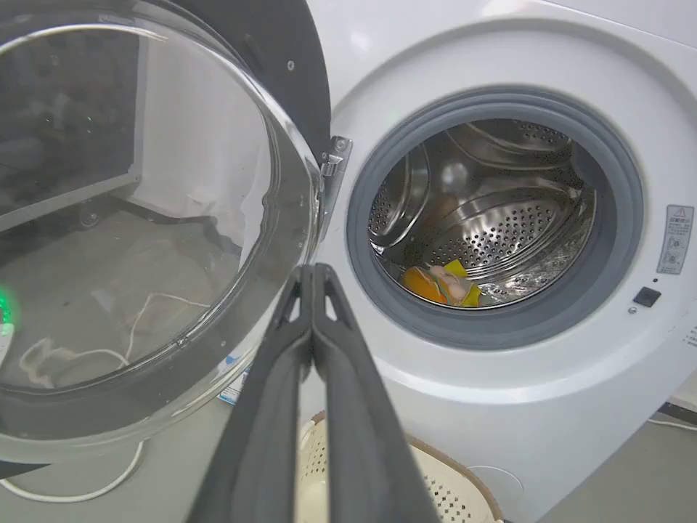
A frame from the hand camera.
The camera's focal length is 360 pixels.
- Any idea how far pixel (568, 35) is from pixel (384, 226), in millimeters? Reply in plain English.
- The distance of pixel (568, 35) from pixel (384, 226) is about 558 millimeters.
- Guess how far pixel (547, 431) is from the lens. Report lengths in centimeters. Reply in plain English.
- Pixel (547, 431) is at a depth of 53.8 centimeters.
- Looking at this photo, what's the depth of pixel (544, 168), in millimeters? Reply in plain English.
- Pixel (544, 168) sits 741 millimeters from the camera.
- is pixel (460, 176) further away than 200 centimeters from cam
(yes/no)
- No
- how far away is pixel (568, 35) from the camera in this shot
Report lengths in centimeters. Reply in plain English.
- Measured from the camera, pixel (568, 35) is 35.9 centimeters away.
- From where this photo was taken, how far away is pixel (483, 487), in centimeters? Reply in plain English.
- The range from the camera to pixel (483, 487) is 54.2 centimeters.
